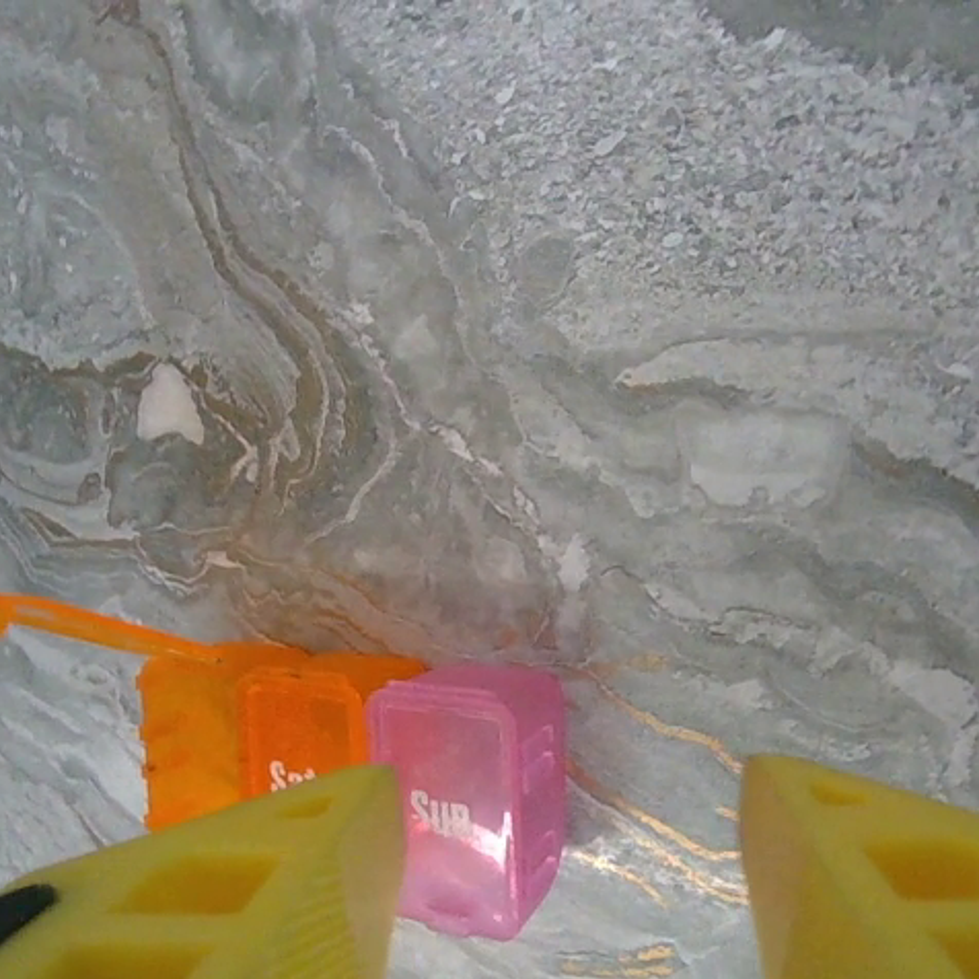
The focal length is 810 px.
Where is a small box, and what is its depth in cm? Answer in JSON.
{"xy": [469, 735], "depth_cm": 12.5}
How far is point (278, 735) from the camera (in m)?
0.141
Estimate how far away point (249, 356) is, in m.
0.170
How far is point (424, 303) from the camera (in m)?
0.151
